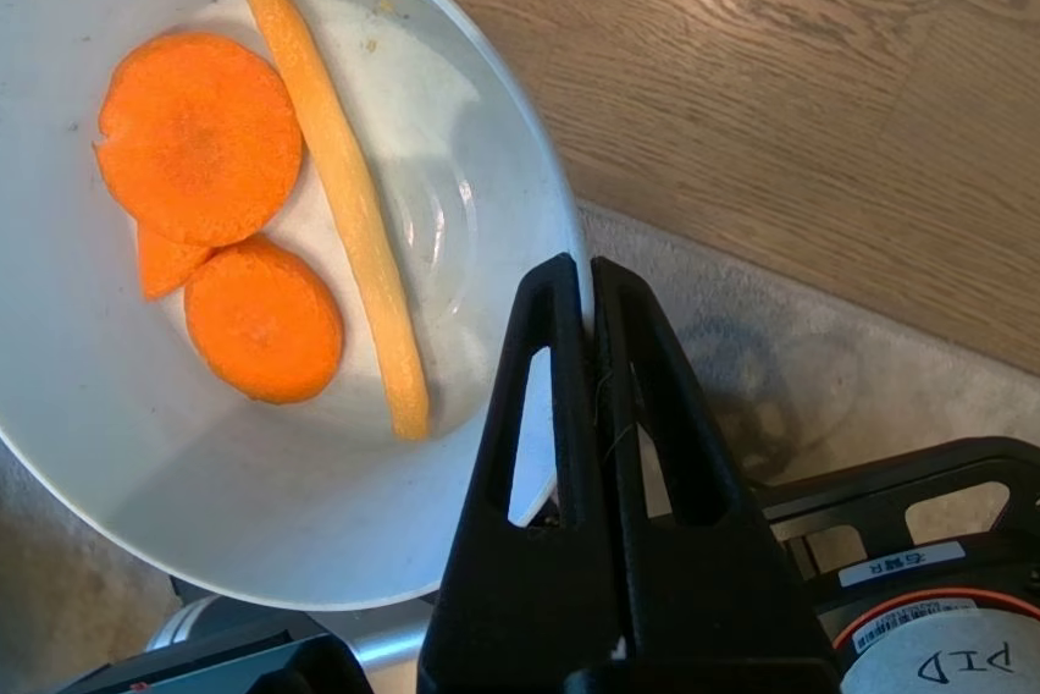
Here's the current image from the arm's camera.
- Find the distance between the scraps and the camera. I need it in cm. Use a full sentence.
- In this image, the depth of the scraps is roughly 15.5 cm.
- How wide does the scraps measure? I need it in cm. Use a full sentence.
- To fit around the scraps, the fingers should spread 4.0 cm.
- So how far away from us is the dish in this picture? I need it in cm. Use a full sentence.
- The dish has a depth from the camera of 15.1 cm.
